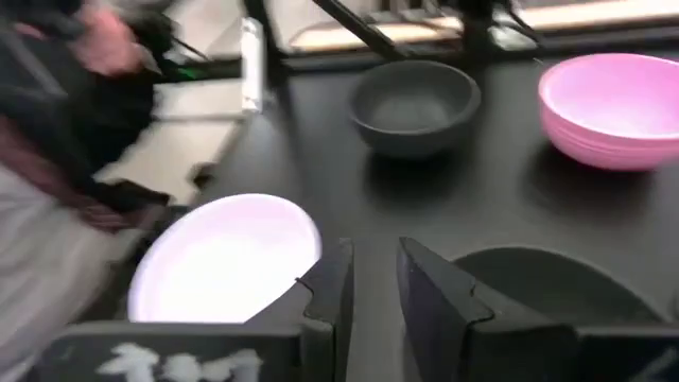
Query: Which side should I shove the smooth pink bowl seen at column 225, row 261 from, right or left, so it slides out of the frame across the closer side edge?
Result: right
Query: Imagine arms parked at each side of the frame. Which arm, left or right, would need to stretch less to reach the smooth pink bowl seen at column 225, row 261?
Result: left
